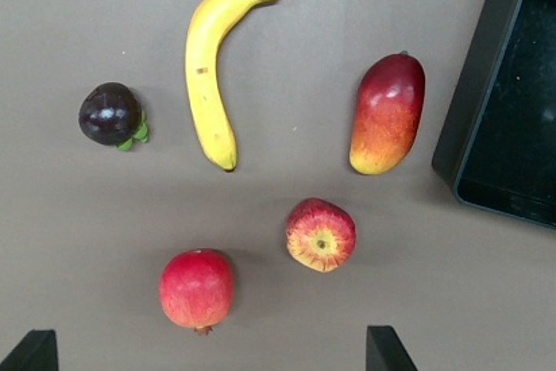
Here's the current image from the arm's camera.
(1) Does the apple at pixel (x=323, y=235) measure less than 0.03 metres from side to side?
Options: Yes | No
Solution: No
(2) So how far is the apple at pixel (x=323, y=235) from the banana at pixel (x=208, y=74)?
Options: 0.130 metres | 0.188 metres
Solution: 0.188 metres
